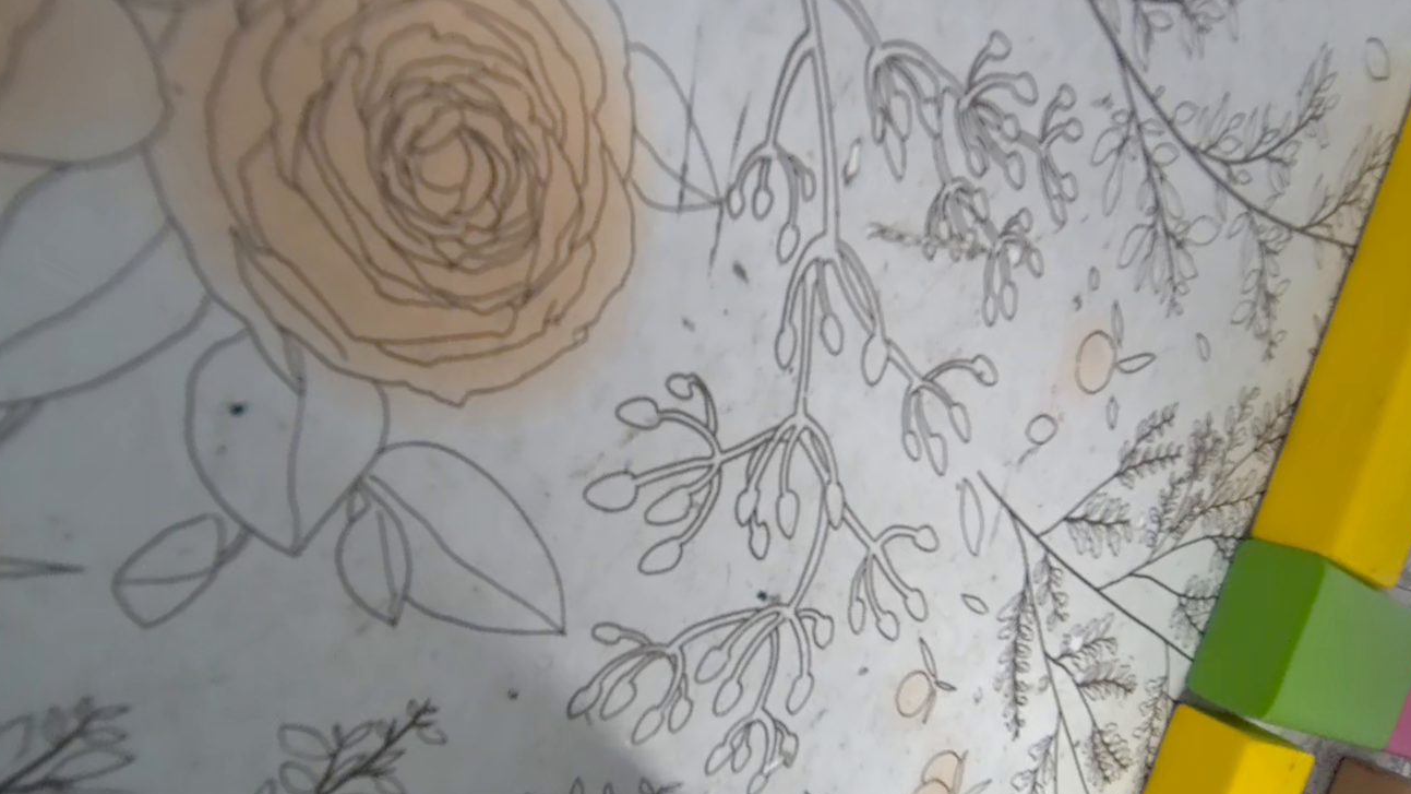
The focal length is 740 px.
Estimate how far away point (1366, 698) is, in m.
0.150
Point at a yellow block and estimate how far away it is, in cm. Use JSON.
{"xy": [1230, 774], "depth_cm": 13.4}
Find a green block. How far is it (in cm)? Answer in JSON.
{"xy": [1310, 651], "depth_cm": 13.3}
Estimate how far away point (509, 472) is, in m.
0.074
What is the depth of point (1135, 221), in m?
0.109
